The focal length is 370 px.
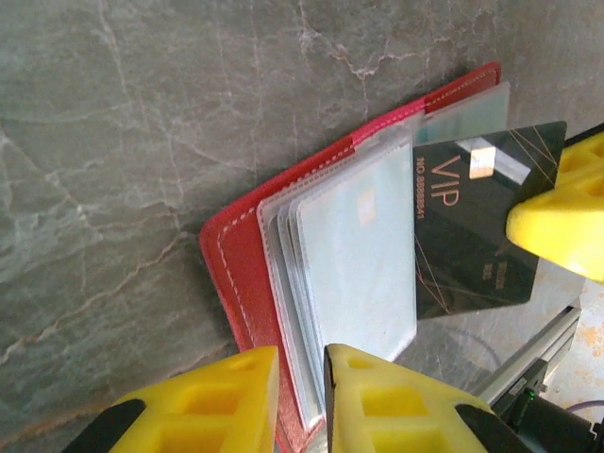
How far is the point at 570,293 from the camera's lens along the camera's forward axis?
19.27 inches

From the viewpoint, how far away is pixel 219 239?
8.9 centimetres

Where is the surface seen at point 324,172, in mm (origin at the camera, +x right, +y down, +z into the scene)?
(8, -16, 108)

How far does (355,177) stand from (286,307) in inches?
1.69

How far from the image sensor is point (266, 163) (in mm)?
102

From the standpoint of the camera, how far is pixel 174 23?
0.077 meters

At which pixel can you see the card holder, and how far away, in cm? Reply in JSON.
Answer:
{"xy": [237, 256], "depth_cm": 9.3}

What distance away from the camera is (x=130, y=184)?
0.259 ft

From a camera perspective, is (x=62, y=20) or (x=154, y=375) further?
(x=154, y=375)

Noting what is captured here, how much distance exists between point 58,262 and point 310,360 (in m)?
0.080

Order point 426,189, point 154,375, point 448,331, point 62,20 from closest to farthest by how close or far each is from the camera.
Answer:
point 62,20 → point 154,375 → point 426,189 → point 448,331

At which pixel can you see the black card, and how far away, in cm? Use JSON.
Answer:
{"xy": [472, 237], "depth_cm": 14.5}

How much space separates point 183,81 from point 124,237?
37 millimetres

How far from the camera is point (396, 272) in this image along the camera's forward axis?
140mm

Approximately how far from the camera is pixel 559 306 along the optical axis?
0.463 meters

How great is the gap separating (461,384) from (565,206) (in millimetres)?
194

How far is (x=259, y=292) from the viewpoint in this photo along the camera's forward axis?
10.1 cm

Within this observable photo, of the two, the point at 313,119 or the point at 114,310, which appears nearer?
the point at 114,310

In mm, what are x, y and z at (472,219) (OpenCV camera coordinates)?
(67, -3, 141)
